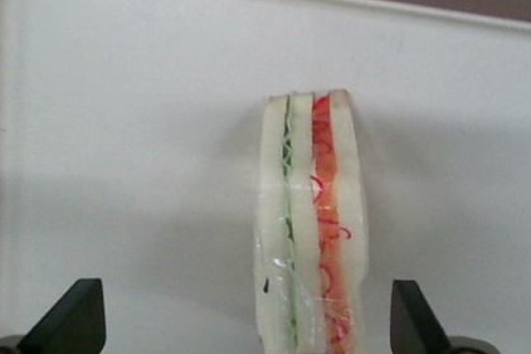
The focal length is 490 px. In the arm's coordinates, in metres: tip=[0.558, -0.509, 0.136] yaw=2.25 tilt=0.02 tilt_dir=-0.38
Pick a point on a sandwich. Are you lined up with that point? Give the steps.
Sandwich: pixel (310, 251)
Spot straight below the gripper: (262, 222)
Offset right in the picture: about 0.022 m
Offset up in the picture: about -0.010 m
Picture right, in the arm's axes = (cos(yaw), sin(yaw)) = (cos(2.25), sin(2.25)) = (-0.628, 0.778)
Picture up, in the arm's axes = (-sin(yaw), cos(yaw)) = (-0.778, -0.628)
Move = offset right * picture right + offset up * picture up = 0.022 * (-0.628, 0.778) + (-0.010) * (-0.778, -0.628) = (-0.006, 0.023) m
Target = tip + move = (0.558, -0.509) + (-0.006, 0.023) = (0.552, -0.486) m
Length of the move = sqrt((-0.006)^2 + 0.023^2) = 0.024 m
Lined up (within 0.02 m)? 0.024 >= 0.02, so no
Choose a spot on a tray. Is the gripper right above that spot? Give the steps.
Tray: pixel (108, 149)
Spot straight below the gripper: (262, 222)
Offset right in the picture: about -0.093 m
Offset up in the picture: about 0.020 m
Picture right, in the arm's axes = (cos(yaw), sin(yaw)) = (cos(2.25), sin(2.25)) = (-0.628, 0.778)
Picture up, in the arm's axes = (-sin(yaw), cos(yaw)) = (-0.778, -0.628)
Move = offset right * picture right + offset up * picture up = -0.093 * (-0.628, 0.778) + 0.020 * (-0.778, -0.628) = (0.043, -0.085) m
Target = tip + move = (0.558, -0.509) + (0.043, -0.085) = (0.601, -0.594) m
Length of the move = sqrt(0.043^2 + (-0.085)^2) = 0.095 m
Lined up (within 0.02 m)? 0.095 >= 0.02, so no
